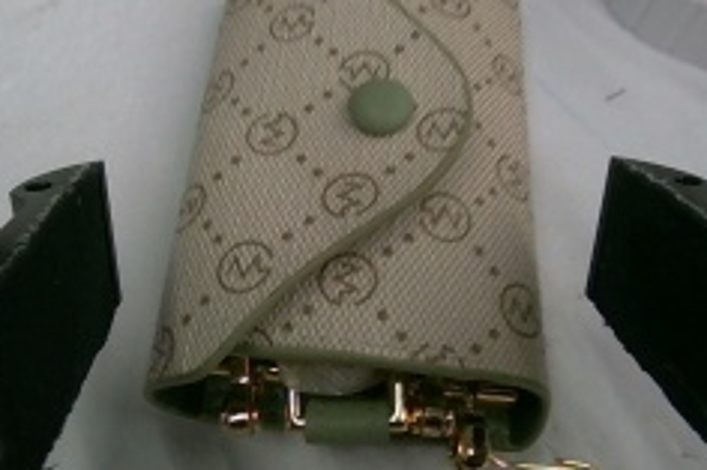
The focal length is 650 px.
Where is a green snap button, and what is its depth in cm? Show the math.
Pixel: (378, 106)
Edges: (349, 106), (414, 106)
Size in pixels = 414 - 349 = 65 px
Actual size ~ 1.0 cm
Depth = focal length * actual size / size in pixels = 650 * 1.0 / 65 = 10.0 cm
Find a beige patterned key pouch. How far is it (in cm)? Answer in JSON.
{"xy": [349, 330], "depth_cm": 9.1}
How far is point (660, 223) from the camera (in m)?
0.085
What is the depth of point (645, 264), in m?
0.088
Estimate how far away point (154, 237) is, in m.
0.129
